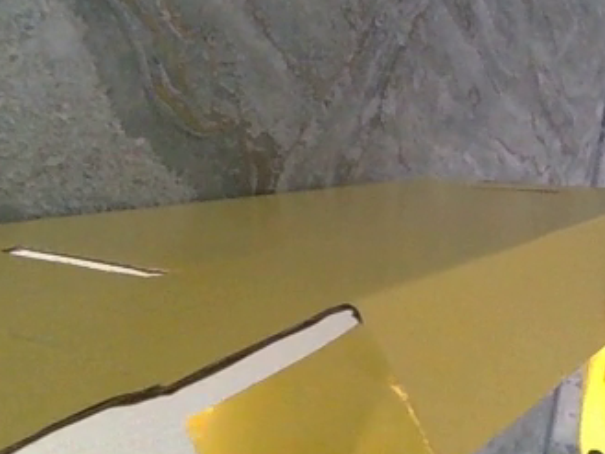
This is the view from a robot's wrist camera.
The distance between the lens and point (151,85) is 24.2 cm.
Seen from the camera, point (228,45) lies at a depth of 26.4 cm.
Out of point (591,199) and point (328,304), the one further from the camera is point (591,199).
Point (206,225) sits 20.4 cm from the camera.
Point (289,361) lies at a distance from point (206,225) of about 10.5 cm.
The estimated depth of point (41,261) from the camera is 16.0 cm.
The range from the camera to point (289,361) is 10.4 cm.
